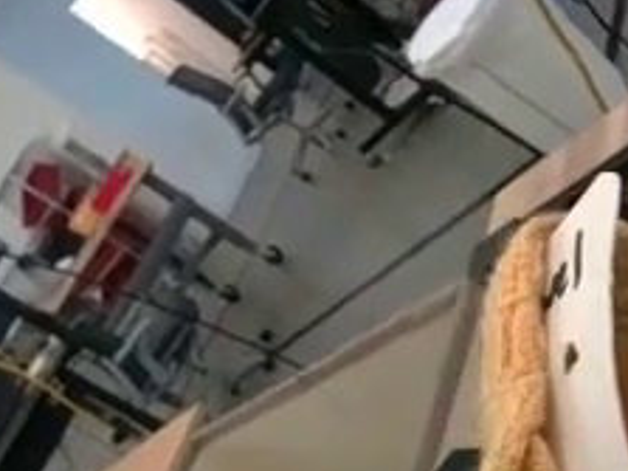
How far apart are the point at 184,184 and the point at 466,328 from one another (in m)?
4.642

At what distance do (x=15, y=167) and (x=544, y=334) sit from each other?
4904mm

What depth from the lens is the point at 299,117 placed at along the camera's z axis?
5.064 meters

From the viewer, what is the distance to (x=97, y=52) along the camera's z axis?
4934mm

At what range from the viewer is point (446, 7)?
9.006 ft

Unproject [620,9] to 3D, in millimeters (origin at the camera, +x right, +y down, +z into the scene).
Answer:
(954, -696, 2808)

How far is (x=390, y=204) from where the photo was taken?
153.87 inches

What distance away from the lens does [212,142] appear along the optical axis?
5.005 meters

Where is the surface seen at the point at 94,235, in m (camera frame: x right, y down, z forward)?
(-1.041, 0.011, 4.557)

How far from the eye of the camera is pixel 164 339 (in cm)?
414.0

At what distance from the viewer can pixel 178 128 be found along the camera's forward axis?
4.993 metres

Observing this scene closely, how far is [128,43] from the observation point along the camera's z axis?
490.5cm

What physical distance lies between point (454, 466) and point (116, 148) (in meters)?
4.935

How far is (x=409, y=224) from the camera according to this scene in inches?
140.85

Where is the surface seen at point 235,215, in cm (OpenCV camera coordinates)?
(-40.0, -9.4, 492.8)
